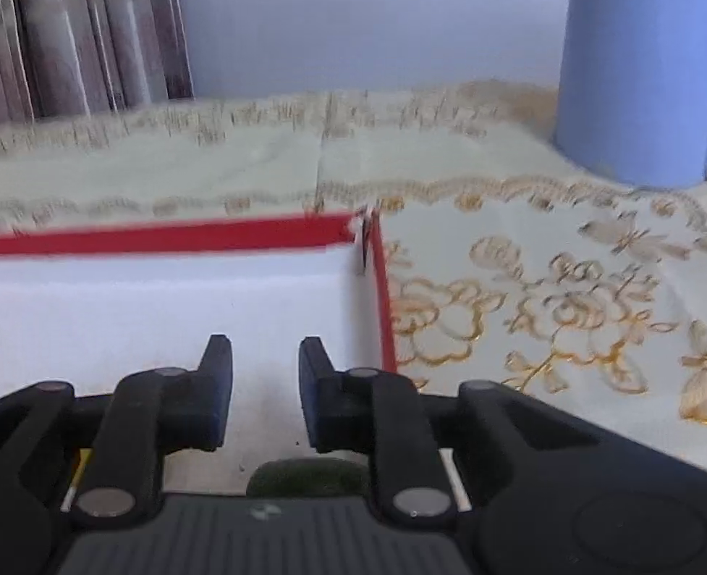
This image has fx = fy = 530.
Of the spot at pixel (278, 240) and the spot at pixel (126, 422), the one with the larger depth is the spot at pixel (278, 240).
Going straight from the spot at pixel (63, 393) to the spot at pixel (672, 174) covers 43cm.
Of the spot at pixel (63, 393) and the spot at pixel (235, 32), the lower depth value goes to the spot at pixel (63, 393).
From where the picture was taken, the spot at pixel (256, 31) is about 112cm away.
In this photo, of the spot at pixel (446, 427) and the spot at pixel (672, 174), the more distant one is the spot at pixel (672, 174).
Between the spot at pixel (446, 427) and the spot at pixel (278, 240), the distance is 20cm.
